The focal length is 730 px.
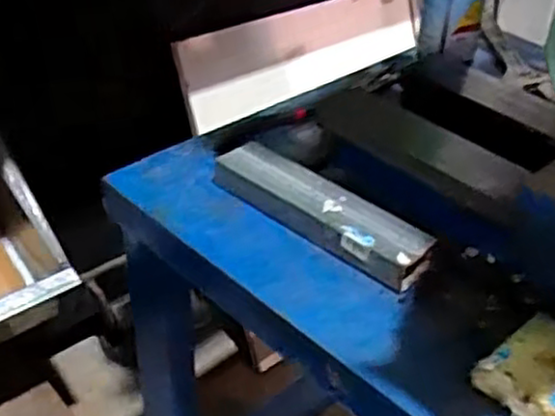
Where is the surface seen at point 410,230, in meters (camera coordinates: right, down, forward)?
(0.105, 0.017, 0.566)

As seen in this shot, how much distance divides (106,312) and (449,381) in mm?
937

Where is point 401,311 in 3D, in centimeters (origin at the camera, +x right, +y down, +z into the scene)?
(9.1, 7.6, 53.1)

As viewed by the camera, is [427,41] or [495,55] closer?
[427,41]

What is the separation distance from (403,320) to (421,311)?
0.058 feet

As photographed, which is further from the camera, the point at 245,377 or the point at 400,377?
the point at 245,377

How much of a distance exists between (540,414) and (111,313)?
3.246 feet

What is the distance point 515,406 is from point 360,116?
1.022 feet

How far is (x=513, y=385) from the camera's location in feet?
1.487

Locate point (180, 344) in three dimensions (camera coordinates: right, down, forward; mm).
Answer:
(-184, 259, 1397)

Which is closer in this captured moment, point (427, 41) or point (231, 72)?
point (427, 41)

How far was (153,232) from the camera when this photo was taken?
2.048ft

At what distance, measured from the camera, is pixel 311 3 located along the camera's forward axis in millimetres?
1306

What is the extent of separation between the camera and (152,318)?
1388 millimetres

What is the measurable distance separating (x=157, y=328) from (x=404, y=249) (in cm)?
92.1

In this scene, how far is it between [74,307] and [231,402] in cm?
33.4

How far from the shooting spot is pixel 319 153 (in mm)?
675

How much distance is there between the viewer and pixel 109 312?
1.321m

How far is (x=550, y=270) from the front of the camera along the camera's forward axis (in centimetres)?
49.6

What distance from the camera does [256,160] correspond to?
0.633m

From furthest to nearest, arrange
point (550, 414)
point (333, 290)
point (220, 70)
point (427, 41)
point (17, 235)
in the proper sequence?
point (220, 70) → point (17, 235) → point (427, 41) → point (333, 290) → point (550, 414)

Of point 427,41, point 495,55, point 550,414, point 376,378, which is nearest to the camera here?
point 550,414

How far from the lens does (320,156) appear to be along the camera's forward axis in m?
0.669
